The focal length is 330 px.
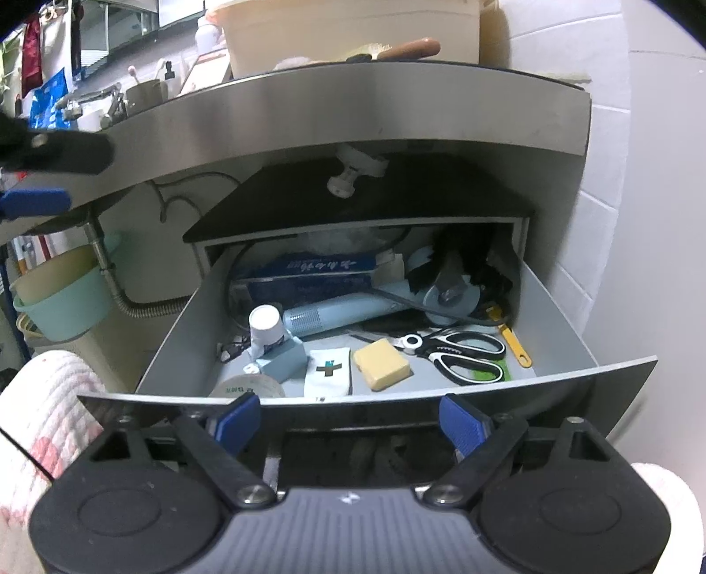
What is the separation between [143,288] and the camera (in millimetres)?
879

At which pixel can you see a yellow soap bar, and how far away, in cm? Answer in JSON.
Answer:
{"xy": [382, 364], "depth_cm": 35.6}

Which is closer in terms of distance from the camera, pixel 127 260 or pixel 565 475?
pixel 565 475

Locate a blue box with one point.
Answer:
(305, 270)

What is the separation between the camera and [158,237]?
793 mm

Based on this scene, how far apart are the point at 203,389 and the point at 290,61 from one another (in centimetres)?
42.4

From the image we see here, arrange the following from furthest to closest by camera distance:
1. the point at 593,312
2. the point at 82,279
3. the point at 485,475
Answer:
the point at 82,279, the point at 593,312, the point at 485,475

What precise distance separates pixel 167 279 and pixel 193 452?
37.61 inches

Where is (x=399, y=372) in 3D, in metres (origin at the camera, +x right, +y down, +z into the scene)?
(0.052, 0.055, 0.352)

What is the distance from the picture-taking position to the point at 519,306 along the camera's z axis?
379 millimetres

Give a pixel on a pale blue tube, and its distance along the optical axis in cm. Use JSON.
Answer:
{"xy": [336, 316], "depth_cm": 40.6}

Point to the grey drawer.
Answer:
[618,375]

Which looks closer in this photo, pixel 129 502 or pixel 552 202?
pixel 129 502

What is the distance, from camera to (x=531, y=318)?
355 mm

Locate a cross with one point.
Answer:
[329, 369]

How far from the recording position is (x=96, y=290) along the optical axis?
586mm

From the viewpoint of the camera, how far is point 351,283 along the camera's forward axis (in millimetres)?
418

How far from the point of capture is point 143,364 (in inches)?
39.52

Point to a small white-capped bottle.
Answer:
[267,327]

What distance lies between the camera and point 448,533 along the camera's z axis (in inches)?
1.83

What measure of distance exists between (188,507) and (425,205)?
409mm

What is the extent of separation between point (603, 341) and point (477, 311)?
16.9cm

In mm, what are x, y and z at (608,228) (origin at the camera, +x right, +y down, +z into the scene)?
(271, -98, 259)
